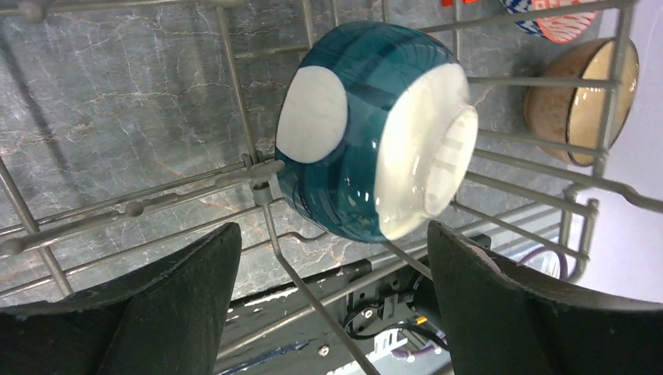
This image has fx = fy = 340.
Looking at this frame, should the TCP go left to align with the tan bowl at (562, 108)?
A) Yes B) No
B
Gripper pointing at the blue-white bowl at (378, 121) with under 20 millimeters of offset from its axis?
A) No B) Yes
A
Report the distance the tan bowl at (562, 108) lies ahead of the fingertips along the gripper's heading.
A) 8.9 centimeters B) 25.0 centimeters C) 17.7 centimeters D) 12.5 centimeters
C
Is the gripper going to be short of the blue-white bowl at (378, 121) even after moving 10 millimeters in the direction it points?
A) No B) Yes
B
